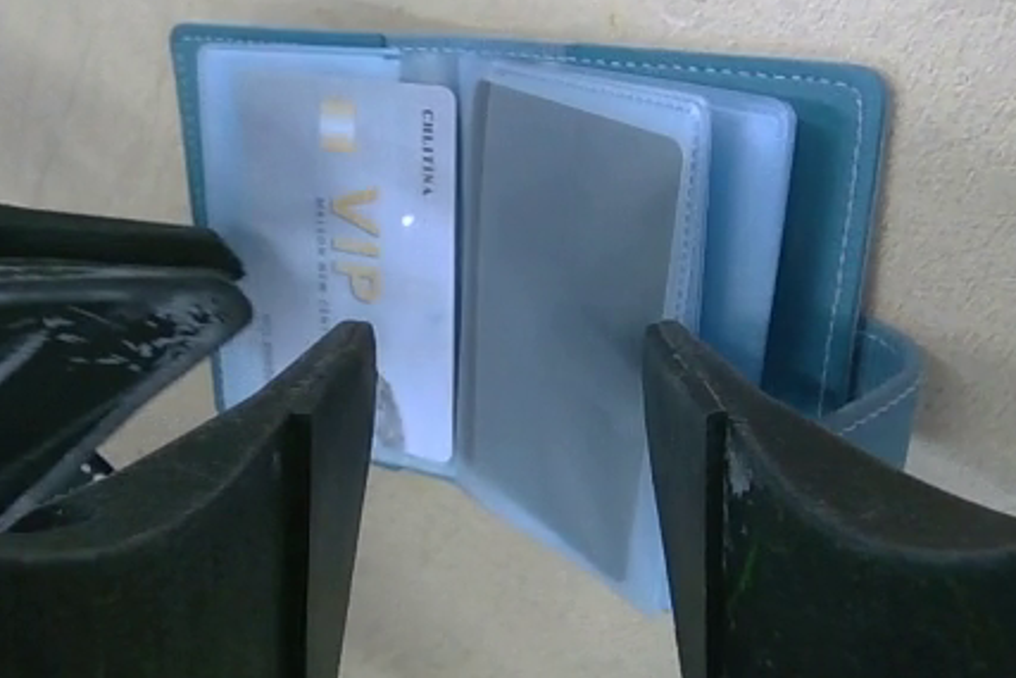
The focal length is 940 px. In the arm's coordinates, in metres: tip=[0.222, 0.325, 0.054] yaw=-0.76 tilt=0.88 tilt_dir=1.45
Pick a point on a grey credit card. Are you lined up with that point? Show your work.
Grey credit card: at (572, 246)
Going straight down, the gripper lands at: (588, 304)
Offset right in the picture ≈ -0.003 m
Offset up in the picture ≈ 0.011 m
Picture right, in the arm's axes = (cos(yaw), sin(yaw)) = (cos(-0.76), sin(-0.76)) = (0.725, -0.689)
Picture up, in the arm's axes = (-sin(yaw), cos(yaw)) = (0.689, 0.725)
Move = offset right × picture right + offset up × picture up = -0.003 × (0.725, -0.689) + 0.011 × (0.689, 0.725) = (0.005, 0.010) m
Goal = tip + move = (0.222, 0.325) + (0.005, 0.010) = (0.227, 0.335) m
Distance to move = √(0.005² + 0.010²) = 0.011 m
Lined up (within 0.02 m)? 0.011 < 0.02, so yes
